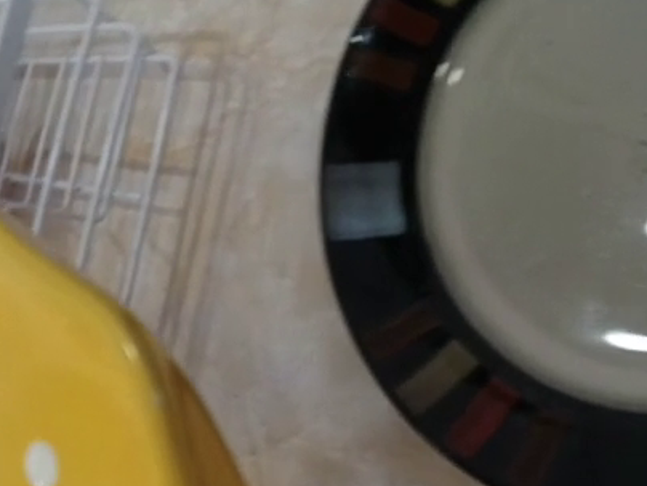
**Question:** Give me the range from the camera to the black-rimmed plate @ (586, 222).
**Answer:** about 24.4 cm

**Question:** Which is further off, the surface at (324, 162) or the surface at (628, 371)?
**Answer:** the surface at (324, 162)

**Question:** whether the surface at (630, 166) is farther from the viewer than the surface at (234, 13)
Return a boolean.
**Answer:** false

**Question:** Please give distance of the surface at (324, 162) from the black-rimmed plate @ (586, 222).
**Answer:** about 9.1 cm

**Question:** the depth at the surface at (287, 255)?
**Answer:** about 32.0 cm

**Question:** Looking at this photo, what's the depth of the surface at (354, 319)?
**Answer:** about 26.5 cm

